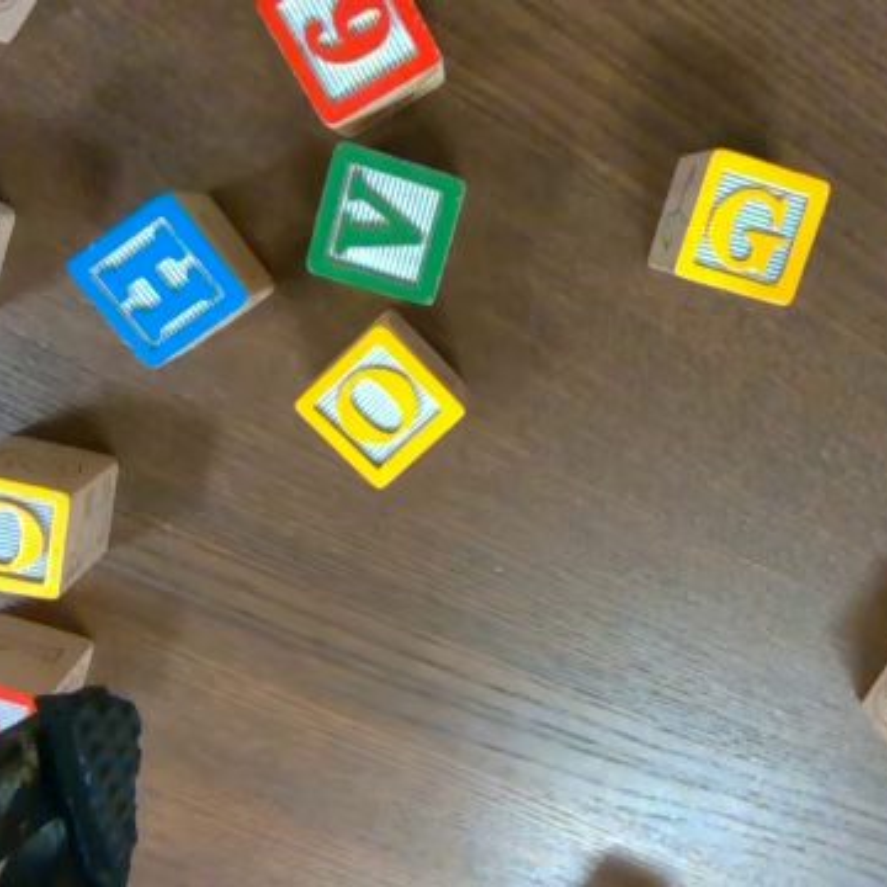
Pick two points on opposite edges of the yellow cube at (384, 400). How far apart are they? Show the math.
True size ≈ 3.0 cm
Endpoints: (340, 356), (429, 445)
Apparent size = sqrt((429 - 340)^2 + (445 - 356)^2) = 126 px
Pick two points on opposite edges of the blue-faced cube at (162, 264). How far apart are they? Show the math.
True size ≈ 3.0 cm
Endpoints: (129, 220), (213, 332)
Apparent size = sqrt((213 - 129)^2 + (332 - 220)^2) = 140 px
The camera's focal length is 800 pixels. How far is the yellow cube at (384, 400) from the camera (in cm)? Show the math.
Depth = focal length * true size / apparent size = 800 * 3.0 / 126 = 19.0 cm
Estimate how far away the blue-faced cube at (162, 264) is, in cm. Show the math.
Depth = focal length * true size / apparent size = 800 * 3.0 / 140 = 17.1 cm
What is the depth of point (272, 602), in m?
0.239
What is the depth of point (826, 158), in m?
0.216
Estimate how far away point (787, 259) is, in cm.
19.2
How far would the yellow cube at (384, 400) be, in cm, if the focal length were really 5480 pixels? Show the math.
Depth = focal length * true size / apparent size = 5480 * 3.0 / 126 = 130.5 cm
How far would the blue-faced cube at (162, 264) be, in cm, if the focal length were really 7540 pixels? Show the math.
Depth = focal length * true size / apparent size = 7540 * 3.0 / 140 = 161.6 cm
